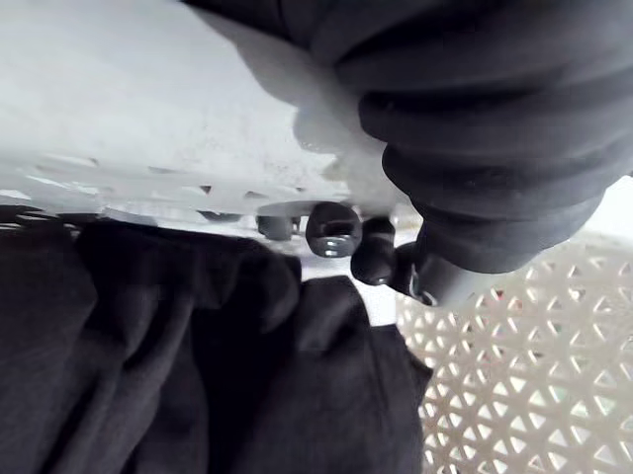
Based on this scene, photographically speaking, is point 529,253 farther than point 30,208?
No

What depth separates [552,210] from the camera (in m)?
0.065

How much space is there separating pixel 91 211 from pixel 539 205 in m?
0.138

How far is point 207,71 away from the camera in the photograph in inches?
2.43

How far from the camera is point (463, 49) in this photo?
0.045m

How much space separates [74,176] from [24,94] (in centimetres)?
3.1

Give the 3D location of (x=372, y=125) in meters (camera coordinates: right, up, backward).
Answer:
(0.011, 0.028, -0.068)

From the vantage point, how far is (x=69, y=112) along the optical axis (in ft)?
0.223

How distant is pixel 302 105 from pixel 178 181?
0.141 feet

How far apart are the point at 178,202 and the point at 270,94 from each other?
0.056 m

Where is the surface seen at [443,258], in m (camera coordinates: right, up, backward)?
(0.036, -0.003, -0.092)

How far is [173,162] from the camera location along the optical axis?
7.7cm

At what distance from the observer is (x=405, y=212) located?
0.118 m

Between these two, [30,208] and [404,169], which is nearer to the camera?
[404,169]

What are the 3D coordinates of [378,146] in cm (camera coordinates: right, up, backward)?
(1.3, 2.5, -7.4)

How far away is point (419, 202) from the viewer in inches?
3.01

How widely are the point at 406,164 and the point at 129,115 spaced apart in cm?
6.6

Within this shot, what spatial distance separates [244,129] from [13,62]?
1.75 inches

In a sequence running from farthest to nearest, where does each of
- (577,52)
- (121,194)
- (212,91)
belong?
(121,194) > (212,91) > (577,52)

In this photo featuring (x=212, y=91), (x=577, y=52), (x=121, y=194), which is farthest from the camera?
(x=121, y=194)

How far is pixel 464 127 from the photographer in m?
0.052

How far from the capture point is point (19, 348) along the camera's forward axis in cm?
6.6

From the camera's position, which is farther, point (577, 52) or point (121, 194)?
point (121, 194)
